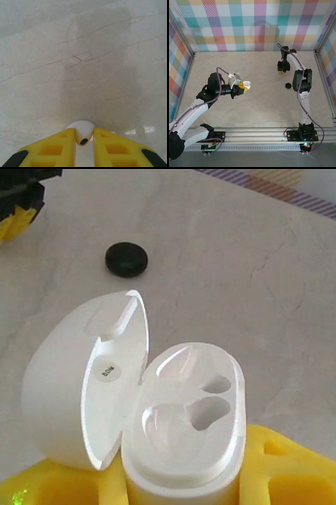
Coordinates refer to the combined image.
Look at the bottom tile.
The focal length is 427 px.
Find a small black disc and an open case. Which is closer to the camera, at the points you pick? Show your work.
Small black disc: at (126, 259), depth: about 48.2 cm
Open case: at (185, 437), depth: about 7.2 cm
Comparison: 7.2 < 48.2
Closer: open case
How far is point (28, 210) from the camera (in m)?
0.449
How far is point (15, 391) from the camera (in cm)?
36.0
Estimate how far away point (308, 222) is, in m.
0.651
